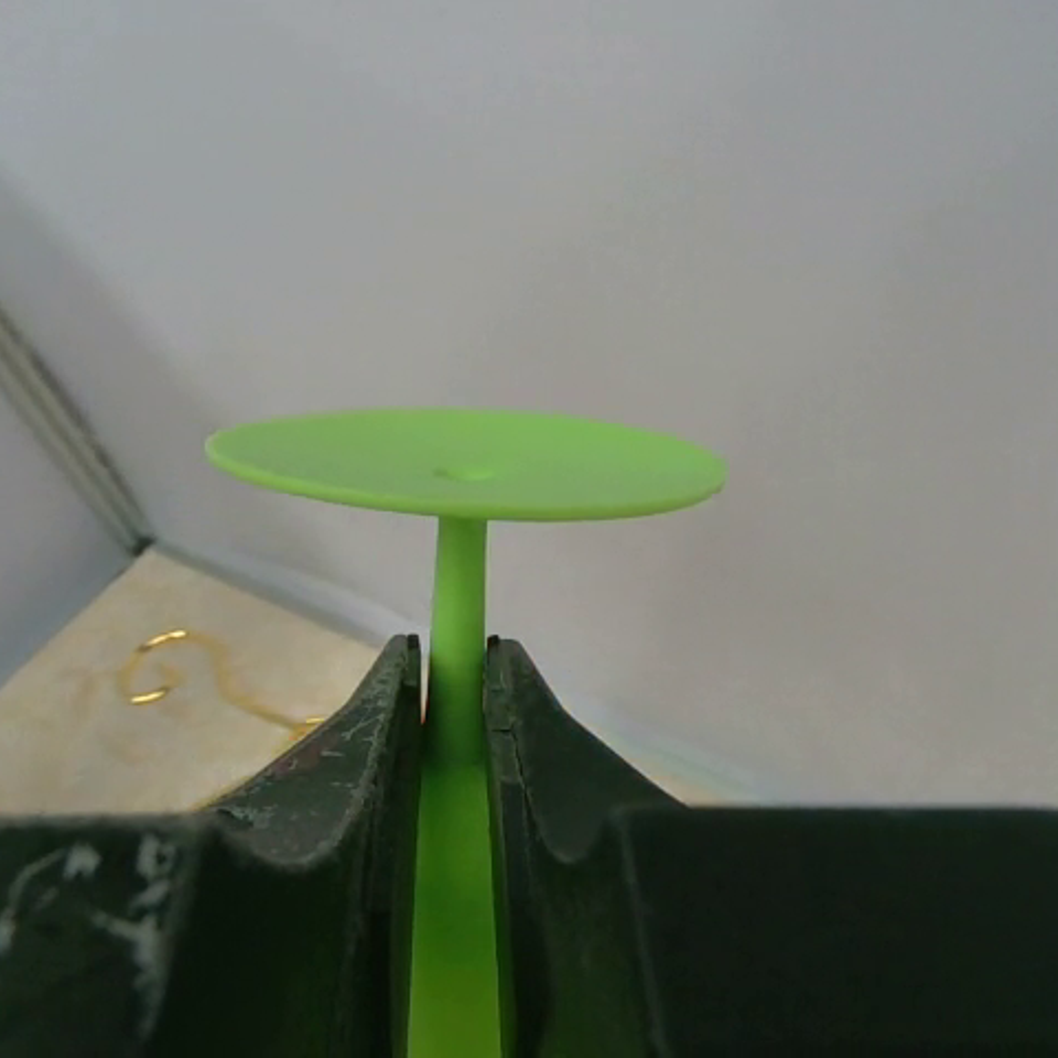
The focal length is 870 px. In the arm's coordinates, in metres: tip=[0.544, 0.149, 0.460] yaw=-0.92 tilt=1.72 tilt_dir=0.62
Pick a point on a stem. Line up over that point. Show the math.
Stem: pixel (457, 638)
Spot straight below the gripper: (460, 653)
Error right in the picture ≈ 0.004 m
Error up in the picture ≈ -0.016 m
Picture right, in the arm's axes = (cos(yaw), sin(yaw)) = (cos(-0.92), sin(-0.92)) = (0.606, -0.796)
Picture up, in the arm's axes = (-sin(yaw), cos(yaw)) = (0.796, 0.606)
Move = error right × picture right + error up × picture up = 0.004 × (0.606, -0.796) + (-0.016) × (0.796, 0.606) = (-0.010, -0.013) m
New position = tip + move = (0.544, 0.149) + (-0.010, -0.013) = (0.534, 0.136) m
Distance to move = √((-0.010)² + (-0.013)²) = 0.016 m
Already lined up (within 0.02 m)? 0.016 < 0.02, so yes
